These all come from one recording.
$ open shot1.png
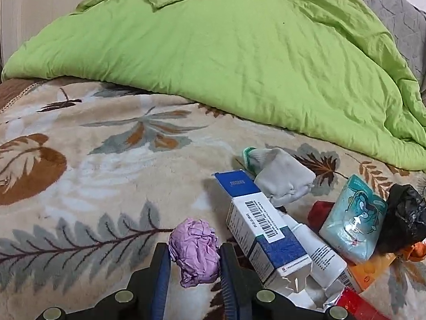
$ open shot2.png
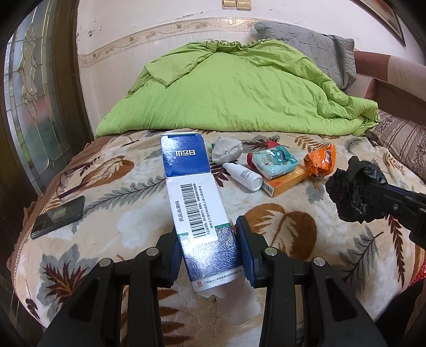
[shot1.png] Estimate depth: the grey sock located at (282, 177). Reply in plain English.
It's about 20.7 centimetres away.
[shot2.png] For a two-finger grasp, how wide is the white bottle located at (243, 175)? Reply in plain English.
Just about 2.8 centimetres.
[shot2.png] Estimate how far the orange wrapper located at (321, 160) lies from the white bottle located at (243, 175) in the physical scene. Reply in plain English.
Around 15.1 centimetres, point to point.
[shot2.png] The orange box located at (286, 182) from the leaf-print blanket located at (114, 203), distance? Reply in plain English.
About 30.1 centimetres apart.
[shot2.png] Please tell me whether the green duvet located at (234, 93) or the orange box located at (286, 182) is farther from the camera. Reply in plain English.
Looks like the green duvet.
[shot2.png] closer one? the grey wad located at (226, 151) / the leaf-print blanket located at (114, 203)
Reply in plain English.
Should be the leaf-print blanket.
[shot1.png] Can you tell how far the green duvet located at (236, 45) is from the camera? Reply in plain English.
About 38.4 centimetres from the camera.
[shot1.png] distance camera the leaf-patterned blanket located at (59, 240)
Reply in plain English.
16.6 centimetres.
